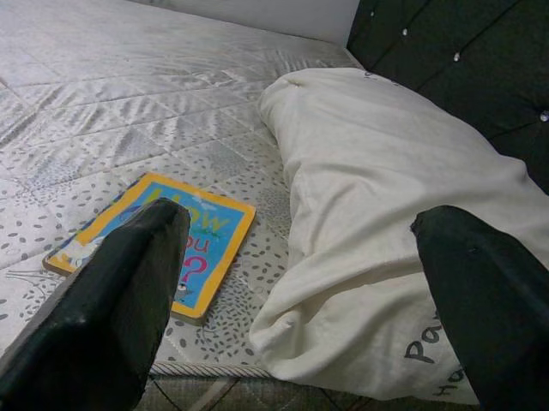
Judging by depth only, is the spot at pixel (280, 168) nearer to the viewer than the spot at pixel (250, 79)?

Yes.

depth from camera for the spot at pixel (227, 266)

40.3 cm.

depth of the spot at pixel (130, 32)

102.1 cm.

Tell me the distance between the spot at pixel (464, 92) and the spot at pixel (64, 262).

82.4 cm.

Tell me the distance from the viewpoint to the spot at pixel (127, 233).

7.4 cm.

